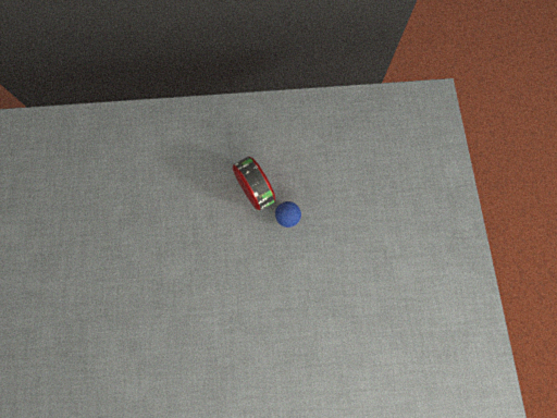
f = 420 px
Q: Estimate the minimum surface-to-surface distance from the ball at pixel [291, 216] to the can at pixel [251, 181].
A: 1 cm
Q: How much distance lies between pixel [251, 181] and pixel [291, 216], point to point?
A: 9 cm
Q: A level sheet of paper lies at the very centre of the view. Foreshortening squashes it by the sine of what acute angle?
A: 74 degrees
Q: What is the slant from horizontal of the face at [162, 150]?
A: 0 degrees
